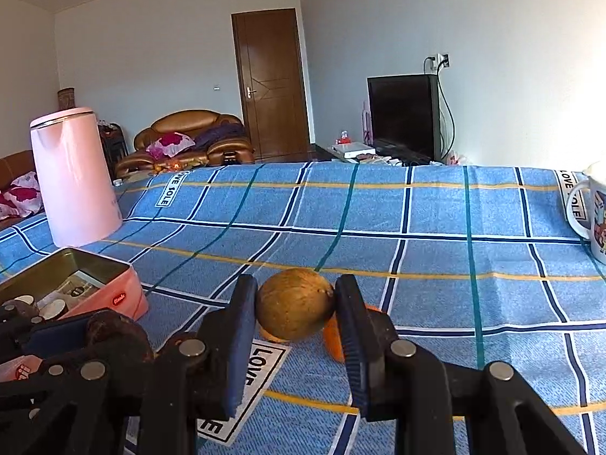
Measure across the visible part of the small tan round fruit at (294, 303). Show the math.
Actual size ≈ 2.5 cm
Opposite edges: (280, 271), (309, 335)
Size in the image = √((309 − 280)² + (335 − 271)²) = 70 px
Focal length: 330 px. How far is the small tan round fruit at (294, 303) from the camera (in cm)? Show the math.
Depth = focal length × actual size ÷ size in the image = 330 × 2.5 ÷ 70 = 11.8 cm
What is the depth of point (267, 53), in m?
4.25
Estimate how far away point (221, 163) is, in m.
3.37
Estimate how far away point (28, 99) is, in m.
2.92
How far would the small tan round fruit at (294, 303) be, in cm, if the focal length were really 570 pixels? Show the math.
Depth = focal length × actual size ÷ size in the image = 570 × 2.5 ÷ 70 = 20.4 cm
